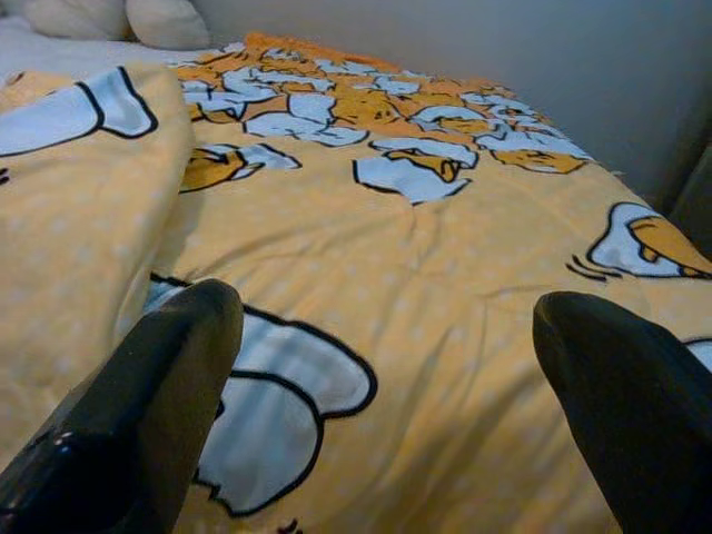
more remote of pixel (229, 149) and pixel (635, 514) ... pixel (229, 149)
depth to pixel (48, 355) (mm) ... 265
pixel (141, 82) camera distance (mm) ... 436
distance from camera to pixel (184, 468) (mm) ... 72
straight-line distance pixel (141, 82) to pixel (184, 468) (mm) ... 458
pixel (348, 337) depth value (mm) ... 305
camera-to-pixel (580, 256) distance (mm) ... 393
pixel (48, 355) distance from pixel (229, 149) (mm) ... 293
